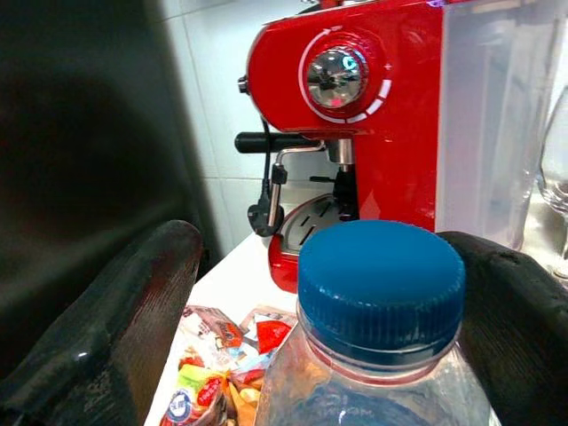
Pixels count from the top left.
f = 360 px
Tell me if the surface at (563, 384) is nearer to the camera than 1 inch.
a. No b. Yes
a

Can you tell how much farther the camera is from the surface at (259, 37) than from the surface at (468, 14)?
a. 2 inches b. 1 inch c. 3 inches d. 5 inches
c

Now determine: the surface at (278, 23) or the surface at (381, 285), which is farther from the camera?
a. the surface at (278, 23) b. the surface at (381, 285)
a

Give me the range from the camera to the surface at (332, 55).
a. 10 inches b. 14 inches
a

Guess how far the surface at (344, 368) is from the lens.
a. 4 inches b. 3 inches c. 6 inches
b

